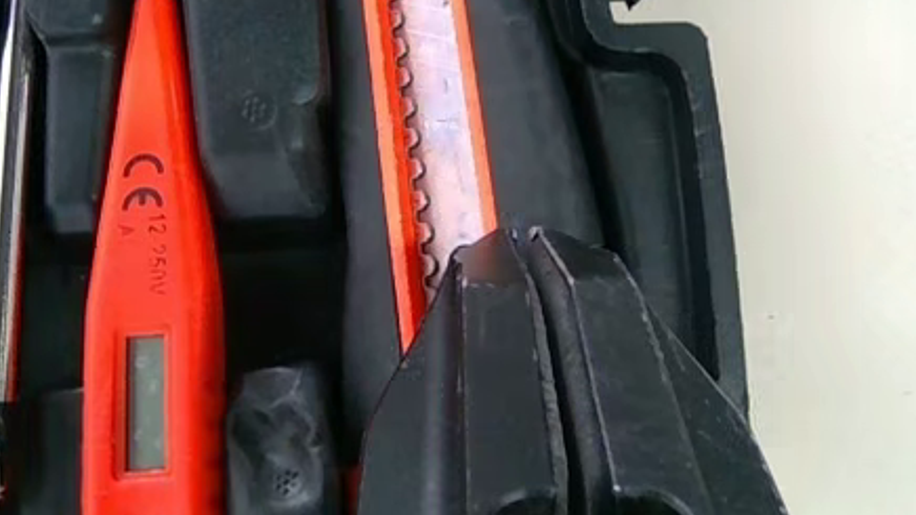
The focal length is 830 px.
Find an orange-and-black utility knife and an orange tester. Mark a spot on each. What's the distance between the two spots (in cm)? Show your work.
Orange-and-black utility knife: pixel (419, 24), depth ~ 11.8 cm
Orange tester: pixel (141, 404), depth ~ 10.4 cm
Gap in the image plane ~ 6.1 cm
Depth gap = 11.8 - 10.4 = 1.4 cm
Straight-line distance = sqrt(gap in the image plane**2 + depth gap**2) = sqrt(6.1**2 + 1.4**2) = 6.3 cm
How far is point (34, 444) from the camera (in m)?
0.110
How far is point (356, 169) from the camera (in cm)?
11.5
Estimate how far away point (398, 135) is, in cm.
11.4
